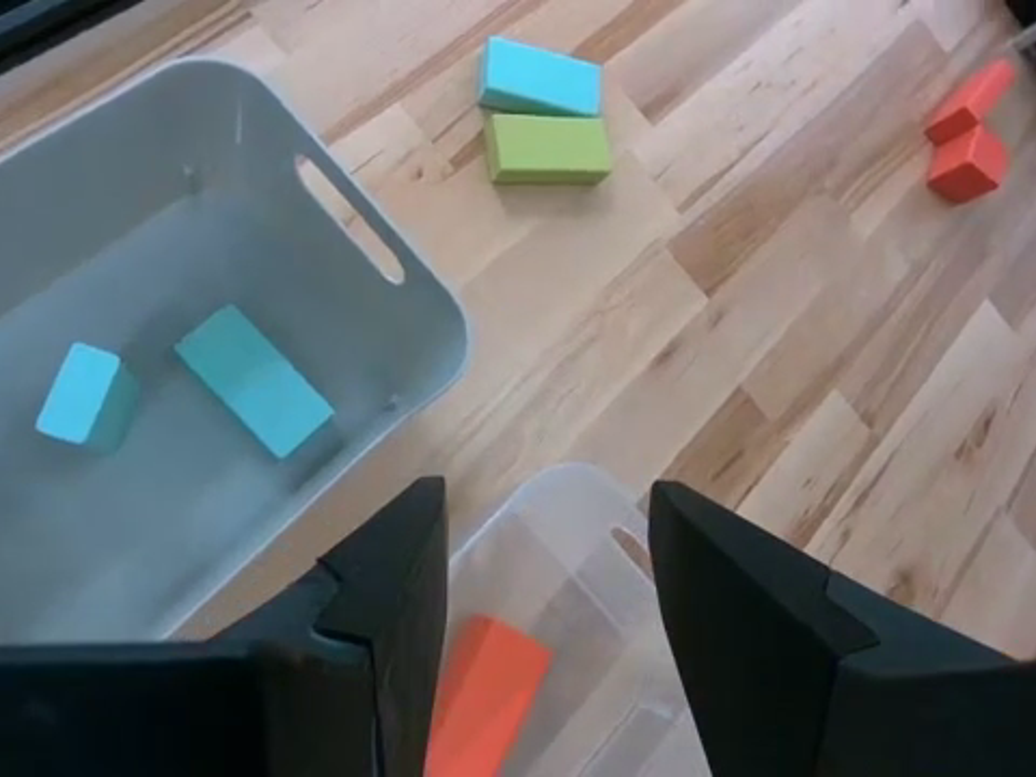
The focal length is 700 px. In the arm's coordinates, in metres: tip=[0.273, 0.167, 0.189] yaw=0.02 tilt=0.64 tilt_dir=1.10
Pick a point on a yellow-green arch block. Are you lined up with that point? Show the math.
Yellow-green arch block: at (547, 150)
Spot straight below the gripper: (374, 530)
Gap right in the picture ≈ 0.076 m
Gap up in the picture ≈ 0.184 m
Picture right, in the arm's axes = (cos(yaw), sin(yaw)) = (cos(0.02), sin(0.02)) = (1.000, 0.020)
Picture up, in the arm's axes = (-sin(yaw), cos(yaw)) = (-0.020, 1.000)
Move = gap right × picture right + gap up × picture up = 0.076 × (1.000, 0.020) + 0.184 × (-0.020, 1.000) = (0.072, 0.186) m
Goal = tip + move = (0.273, 0.167) + (0.072, 0.186) = (0.345, 0.353) m
Distance to move = √(0.072² + 0.186²) = 0.199 m
Lined up (within 0.02 m)? 0.199 ≥ 0.02, so no
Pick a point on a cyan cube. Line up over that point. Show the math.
Cyan cube: at (91, 402)
Spot straight below the gripper: (374, 530)
Gap right in the picture ≈ -0.099 m
Gap up in the picture ≈ 0.039 m
Picture right, in the arm's axes = (cos(yaw), sin(yaw)) = (cos(0.02), sin(0.02)) = (1.000, 0.020)
Picture up, in the arm's axes = (-sin(yaw), cos(yaw)) = (-0.020, 1.000)
Move = gap right × picture right + gap up × picture up = -0.099 × (1.000, 0.020) + 0.039 × (-0.020, 1.000) = (-0.100, 0.037) m
Goal = tip + move = (0.273, 0.167) + (-0.100, 0.037) = (0.173, 0.204) m
Distance to move = √((-0.100)² + 0.037²) = 0.107 m
Already lined up (within 0.02 m)? 0.107 ≥ 0.02, so no
